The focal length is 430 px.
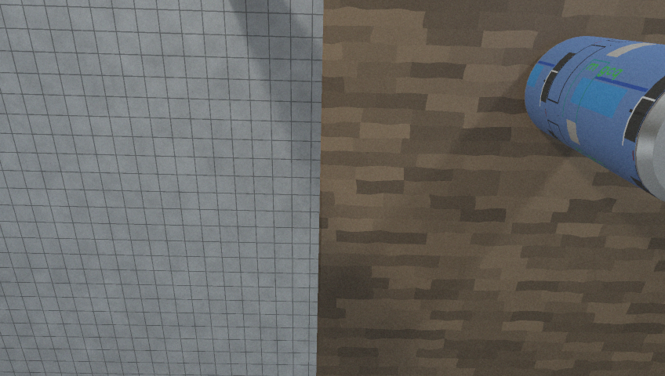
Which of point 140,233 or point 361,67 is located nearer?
point 361,67

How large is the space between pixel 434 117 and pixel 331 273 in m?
0.146

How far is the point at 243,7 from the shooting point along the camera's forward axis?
934 mm

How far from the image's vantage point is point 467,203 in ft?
1.059

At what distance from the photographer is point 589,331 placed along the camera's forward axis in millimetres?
372

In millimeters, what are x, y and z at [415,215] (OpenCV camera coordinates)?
(63, 21, 326)

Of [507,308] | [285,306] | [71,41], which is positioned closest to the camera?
[507,308]

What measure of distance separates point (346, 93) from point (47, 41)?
96.4 cm

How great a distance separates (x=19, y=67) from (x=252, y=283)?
766 millimetres

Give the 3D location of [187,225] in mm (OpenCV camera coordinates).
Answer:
(-386, 99, 1141)

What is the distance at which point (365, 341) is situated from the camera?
374mm

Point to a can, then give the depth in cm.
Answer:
(605,104), 20.4 cm

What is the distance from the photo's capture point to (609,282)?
352 millimetres

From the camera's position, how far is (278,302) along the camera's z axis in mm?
1241

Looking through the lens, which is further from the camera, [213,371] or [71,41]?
[213,371]

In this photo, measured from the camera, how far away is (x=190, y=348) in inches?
51.36

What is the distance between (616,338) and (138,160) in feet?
3.368

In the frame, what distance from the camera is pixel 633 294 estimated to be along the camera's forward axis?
1.170 feet
